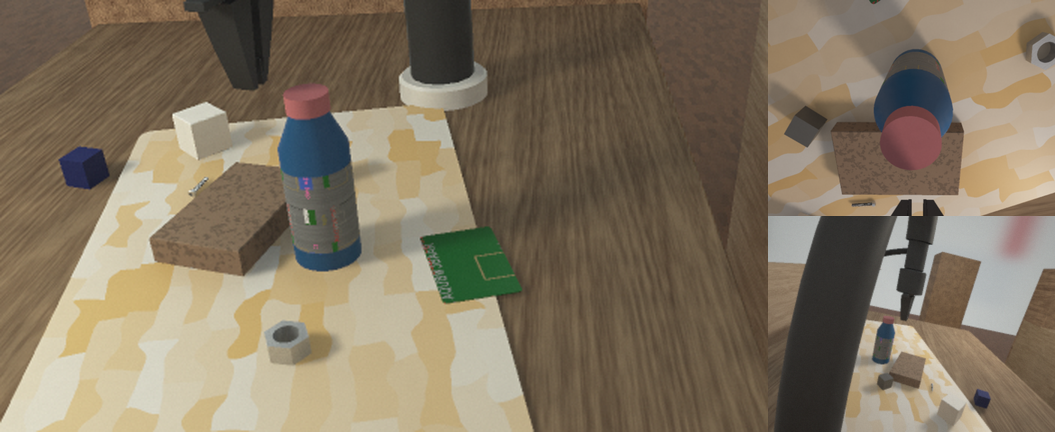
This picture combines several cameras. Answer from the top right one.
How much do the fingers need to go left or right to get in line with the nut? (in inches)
5 to the right
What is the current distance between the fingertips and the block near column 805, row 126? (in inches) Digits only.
6
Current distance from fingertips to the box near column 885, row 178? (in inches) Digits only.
5
